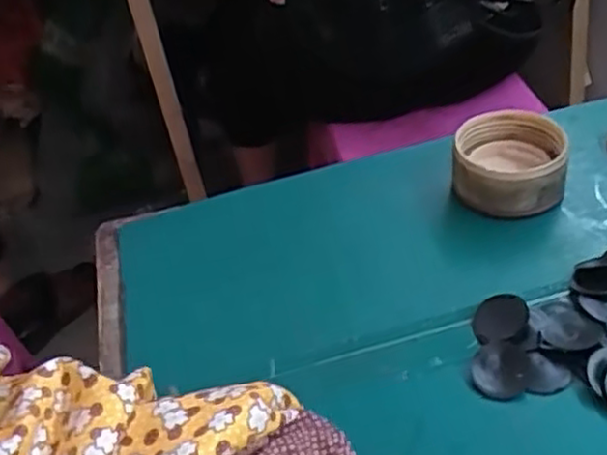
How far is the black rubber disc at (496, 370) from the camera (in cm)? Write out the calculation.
Edge pixels: (469, 370), (530, 370)
Physical span ≈ 2.8 cm
Span in the image = 530 − 469 = 61 px
Focal length ≈ 710 px
Distance = focal length × physical span / span in the image = 710 × 2.8 / 61 = 32.6 cm
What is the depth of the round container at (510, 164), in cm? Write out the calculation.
Edge pixels: (451, 162), (569, 162)
Physical span ≈ 7.1 cm
Span in the image = 569 − 451 = 118 px
Distance = focal length × physical span / span in the image = 710 × 7.1 / 118 = 42.7 cm
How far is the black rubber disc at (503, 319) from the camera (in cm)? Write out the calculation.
Edge pixels: (472, 319), (529, 319)
Physical span ≈ 2.8 cm
Span in the image = 529 − 472 = 57 px
Distance = focal length × physical span / span in the image = 710 × 2.8 / 57 = 34.9 cm
